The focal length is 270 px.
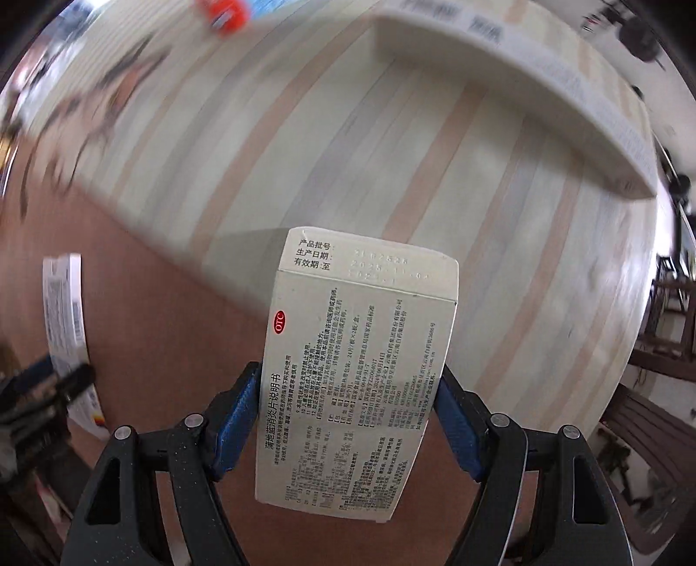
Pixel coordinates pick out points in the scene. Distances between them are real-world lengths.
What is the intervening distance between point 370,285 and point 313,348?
0.032 metres

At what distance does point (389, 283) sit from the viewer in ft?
0.333

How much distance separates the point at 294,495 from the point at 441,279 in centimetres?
12.4

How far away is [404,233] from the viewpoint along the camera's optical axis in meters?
0.155

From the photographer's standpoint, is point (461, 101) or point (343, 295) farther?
point (461, 101)

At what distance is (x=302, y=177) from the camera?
15.3cm

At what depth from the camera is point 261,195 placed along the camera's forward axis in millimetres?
155

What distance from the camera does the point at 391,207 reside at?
0.153m

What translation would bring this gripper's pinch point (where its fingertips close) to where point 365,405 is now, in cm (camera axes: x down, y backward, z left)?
(0.9, 2.5, -0.8)

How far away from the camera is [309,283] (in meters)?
0.100

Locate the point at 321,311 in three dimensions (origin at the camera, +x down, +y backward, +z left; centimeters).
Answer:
(0.6, -10.0, 0.8)

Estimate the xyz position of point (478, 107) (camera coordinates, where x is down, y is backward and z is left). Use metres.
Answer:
(-0.133, -0.140, -0.097)

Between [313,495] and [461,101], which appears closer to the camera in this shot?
[313,495]

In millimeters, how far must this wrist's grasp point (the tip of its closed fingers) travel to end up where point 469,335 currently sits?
86

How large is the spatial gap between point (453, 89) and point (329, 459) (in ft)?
0.782

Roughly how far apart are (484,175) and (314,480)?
0.202 metres

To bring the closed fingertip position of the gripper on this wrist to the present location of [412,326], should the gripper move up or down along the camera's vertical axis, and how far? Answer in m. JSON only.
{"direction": "up", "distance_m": 0.024}

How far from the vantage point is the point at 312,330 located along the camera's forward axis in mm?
100

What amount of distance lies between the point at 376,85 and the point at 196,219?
154 millimetres

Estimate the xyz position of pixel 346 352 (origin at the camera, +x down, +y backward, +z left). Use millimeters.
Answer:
(22, -101, -1)

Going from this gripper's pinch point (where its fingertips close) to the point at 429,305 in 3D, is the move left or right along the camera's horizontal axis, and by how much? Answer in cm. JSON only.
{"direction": "right", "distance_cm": 3.3}

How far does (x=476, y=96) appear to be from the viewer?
0.139m

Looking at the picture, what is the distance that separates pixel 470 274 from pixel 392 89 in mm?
137

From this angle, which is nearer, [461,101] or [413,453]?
[413,453]

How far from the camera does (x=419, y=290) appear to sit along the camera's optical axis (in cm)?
10.2
